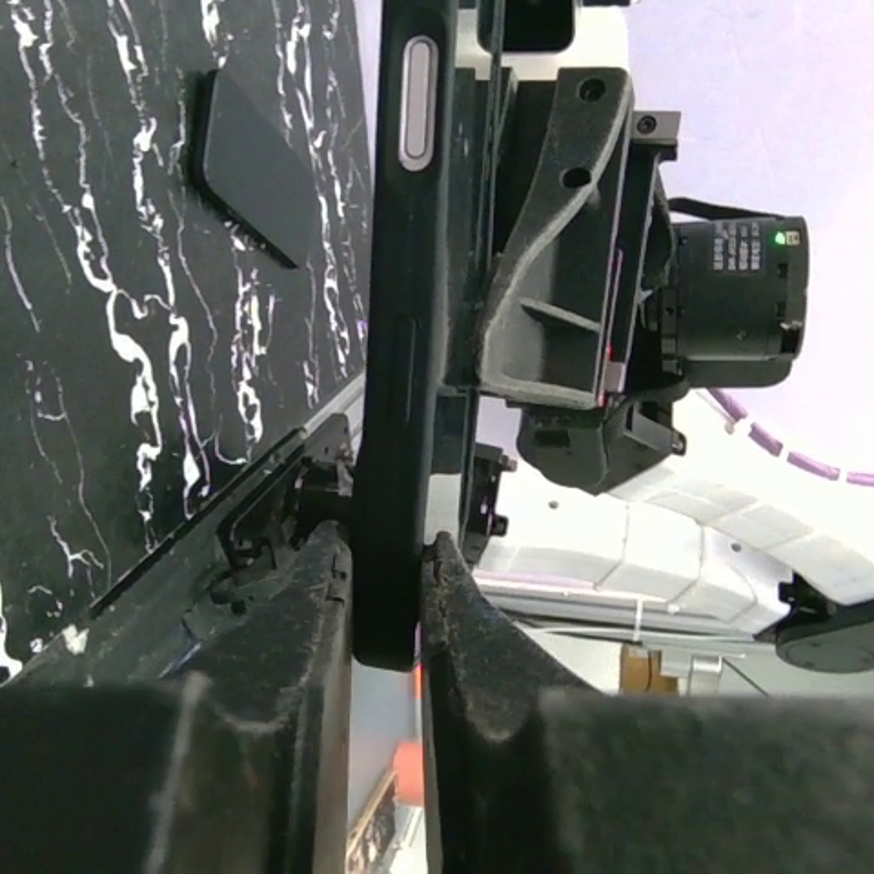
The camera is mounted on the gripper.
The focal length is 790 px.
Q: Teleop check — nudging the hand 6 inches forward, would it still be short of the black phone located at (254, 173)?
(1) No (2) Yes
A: (2)
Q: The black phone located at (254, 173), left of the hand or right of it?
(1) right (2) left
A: (2)
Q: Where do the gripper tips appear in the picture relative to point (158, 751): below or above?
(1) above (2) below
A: (1)
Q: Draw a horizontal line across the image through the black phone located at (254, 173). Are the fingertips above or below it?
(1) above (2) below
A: (2)
